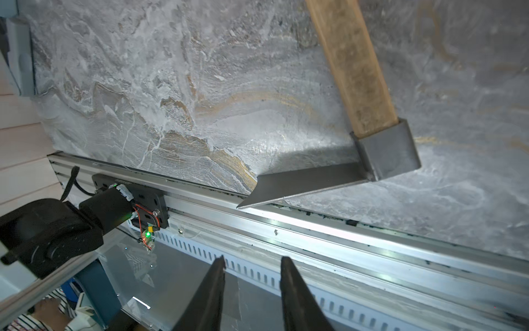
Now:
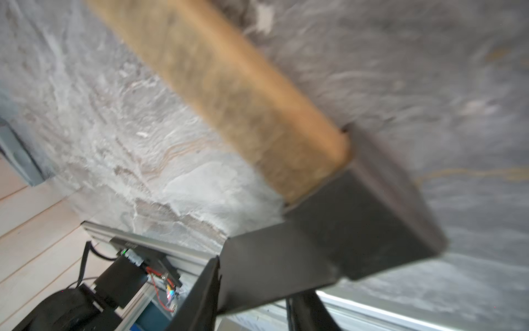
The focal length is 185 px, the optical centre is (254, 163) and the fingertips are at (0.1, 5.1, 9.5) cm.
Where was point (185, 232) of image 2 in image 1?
[207, 167]
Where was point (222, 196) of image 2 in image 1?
[264, 137]
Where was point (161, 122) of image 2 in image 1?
[244, 74]
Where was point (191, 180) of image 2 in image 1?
[243, 121]
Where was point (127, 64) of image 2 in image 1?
[240, 29]
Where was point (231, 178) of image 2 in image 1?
[279, 123]
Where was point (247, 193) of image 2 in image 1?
[285, 136]
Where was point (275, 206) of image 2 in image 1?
[302, 147]
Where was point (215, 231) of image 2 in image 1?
[240, 167]
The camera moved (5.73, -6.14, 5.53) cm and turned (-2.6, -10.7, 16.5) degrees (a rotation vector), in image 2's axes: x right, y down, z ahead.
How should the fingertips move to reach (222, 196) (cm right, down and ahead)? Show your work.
Same point in image 1: (264, 137)
Lens distortion: small
Corrected for the turn = (264, 137) rotated by (2.6, 10.7, -16.5) degrees = (290, 121)
Disparity in y = 121 - 196 = -75 px
Pixels from centre = 121 - 163 = -42 px
Depth = (focal length * move down - pixels from centre * move ahead) / disparity = (185 * (-6.14) - (-42) * 5.53) / (-75) = (-1135.9 - (-232.26)) / (-75) = -903.64 / (-75) = 12.0 cm
Right of the camera = (x - centre x) * depth / focal length = (222 - 254) * 12.0 / 185 = -2.1 cm
Down from the camera = (y - centre y) * depth / focal length = (196 - 163) * 12.0 / 185 = 2.1 cm
From the fingertips = (right, down, depth) - fingertips = (-2.1, 2.1, 12.0) - (0.1, 5.1, 9.5) = (-2.2, -3.0, 2.5) cm
Between the fingers? no
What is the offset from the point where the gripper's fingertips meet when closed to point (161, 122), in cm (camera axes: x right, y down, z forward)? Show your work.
Same point in image 1: (244, 74)
Lens distortion: small
Corrected for the turn = (244, 74) rotated by (2.6, 10.7, -16.5) degrees = (252, 66)
Disparity in x = 252 - 161 = 91 px
Pixels from centre = 252 - 254 = -2 px
Depth = (focal length * move right - pixels from centre * move ahead) / disparity = (185 * 5.73 - (-2) * 5.53) / 91 = (1060.05 - (-11.06)) / 91 = 1071.11 / 91 = 11.8 cm
Right of the camera ~ -5.9 cm
Down from the camera ~ -2.4 cm
From the fingertips = (right, down, depth) - fingertips = (-5.9, -2.4, 11.8) - (0.1, 5.1, 9.5) = (-6.0, -7.5, 2.3) cm
Between the fingers? no
